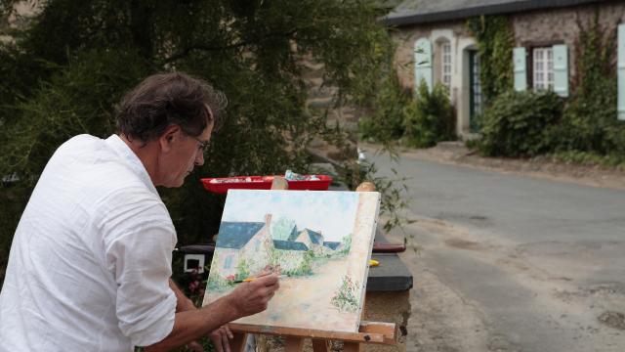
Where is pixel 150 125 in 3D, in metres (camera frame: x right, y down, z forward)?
(-0.46, -0.14, 2.59)

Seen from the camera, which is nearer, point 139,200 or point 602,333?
point 139,200

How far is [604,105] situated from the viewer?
16922 mm

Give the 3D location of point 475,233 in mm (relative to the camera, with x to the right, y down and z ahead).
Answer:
(1906, 670, 10594)

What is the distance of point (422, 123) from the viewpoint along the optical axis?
2184 centimetres

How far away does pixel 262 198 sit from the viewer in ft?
12.0

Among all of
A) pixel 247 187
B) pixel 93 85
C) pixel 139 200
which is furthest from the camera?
pixel 93 85

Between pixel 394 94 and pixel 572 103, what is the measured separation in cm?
574

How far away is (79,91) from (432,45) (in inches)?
680

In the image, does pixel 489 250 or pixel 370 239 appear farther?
pixel 489 250

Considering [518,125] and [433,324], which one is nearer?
[433,324]

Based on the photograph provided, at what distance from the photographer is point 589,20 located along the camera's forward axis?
1748 centimetres

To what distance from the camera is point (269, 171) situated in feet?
20.4

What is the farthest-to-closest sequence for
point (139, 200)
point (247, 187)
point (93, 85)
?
point (93, 85)
point (247, 187)
point (139, 200)

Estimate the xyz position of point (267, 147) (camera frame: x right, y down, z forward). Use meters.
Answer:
(-0.31, -0.20, 6.15)

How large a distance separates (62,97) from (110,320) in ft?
11.5

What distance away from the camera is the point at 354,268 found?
3396 millimetres

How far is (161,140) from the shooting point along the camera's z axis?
262 cm

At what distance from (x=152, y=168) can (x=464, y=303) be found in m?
5.26

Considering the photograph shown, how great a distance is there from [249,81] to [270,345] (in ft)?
6.79

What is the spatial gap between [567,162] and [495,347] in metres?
11.1

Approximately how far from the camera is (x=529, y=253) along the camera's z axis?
9328 mm

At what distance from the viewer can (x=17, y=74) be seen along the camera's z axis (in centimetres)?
659
